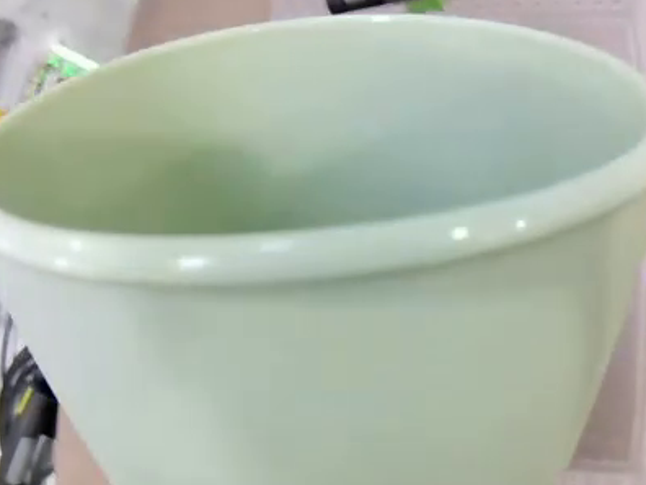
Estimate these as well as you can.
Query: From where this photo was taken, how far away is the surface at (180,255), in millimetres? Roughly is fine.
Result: 45 millimetres.
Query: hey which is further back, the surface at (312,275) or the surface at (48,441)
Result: The surface at (48,441).
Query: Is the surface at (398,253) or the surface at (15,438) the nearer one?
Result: The surface at (398,253).
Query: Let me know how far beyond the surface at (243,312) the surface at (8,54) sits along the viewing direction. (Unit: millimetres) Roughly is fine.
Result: 830 millimetres.
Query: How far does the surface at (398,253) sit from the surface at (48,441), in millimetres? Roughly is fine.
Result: 725 millimetres.
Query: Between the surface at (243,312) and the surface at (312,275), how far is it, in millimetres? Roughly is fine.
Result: 6 millimetres.
